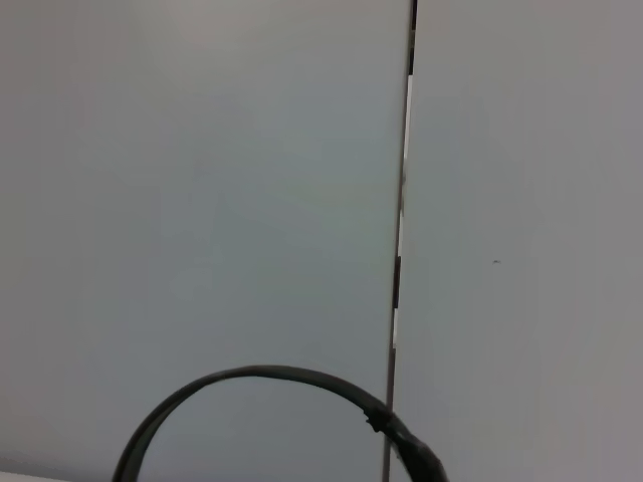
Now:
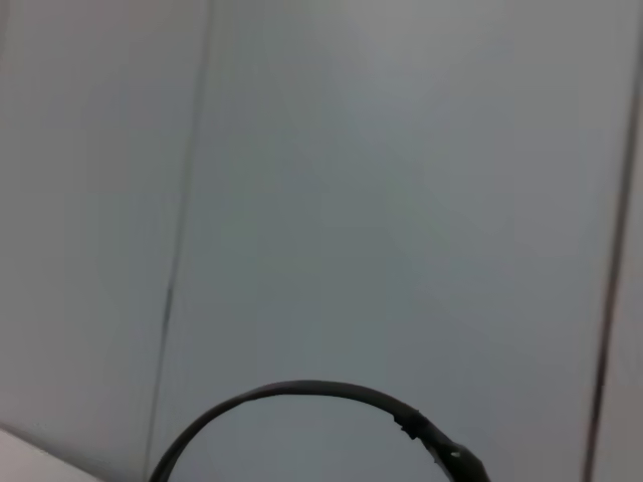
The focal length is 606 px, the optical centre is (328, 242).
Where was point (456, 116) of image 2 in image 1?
[271, 72]
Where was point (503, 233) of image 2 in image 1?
[316, 166]
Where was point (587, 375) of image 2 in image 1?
[383, 268]
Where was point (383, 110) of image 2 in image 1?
[204, 64]
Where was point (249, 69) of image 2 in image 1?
[56, 20]
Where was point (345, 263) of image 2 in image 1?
[174, 202]
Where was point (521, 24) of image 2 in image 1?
[320, 0]
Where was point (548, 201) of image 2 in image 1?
[349, 139]
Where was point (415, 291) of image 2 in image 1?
[244, 220]
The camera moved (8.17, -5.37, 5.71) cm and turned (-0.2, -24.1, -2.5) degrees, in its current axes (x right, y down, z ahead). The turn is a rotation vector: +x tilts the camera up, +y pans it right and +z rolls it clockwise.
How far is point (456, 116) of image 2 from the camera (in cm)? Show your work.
Match in image 1: (271, 72)
Lens distortion: small
Corrected for the turn = (271, 72) rotated by (0.2, 24.1, 2.5) degrees = (542, 64)
Parallax in x = 542 - 456 = 86 px
Pixels from centre = 542 - 328 = 214 px
Depth = (focal length * move right - pixels from centre * move ahead) / parallax = (606 * 8.17 - 214 * 5.71) / 86 = (4951.02 - 1221.94) / 86 = 3729.08 / 86 = 43.4 cm
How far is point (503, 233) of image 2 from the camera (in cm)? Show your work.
Match in image 1: (316, 166)
Lens distortion: small
Corrected for the turn = (316, 166) rotated by (0.2, 24.1, 2.5) degrees = (589, 163)
Parallax in x = 589 - 503 = 86 px
Pixels from centre = 589 - 328 = 261 px
Depth = (focal length * move right - pixels from centre * move ahead) / parallax = (606 * 8.17 - 261 * 5.71) / 86 = (4951.02 - 1490.31) / 86 = 3460.71 / 86 = 40.2 cm
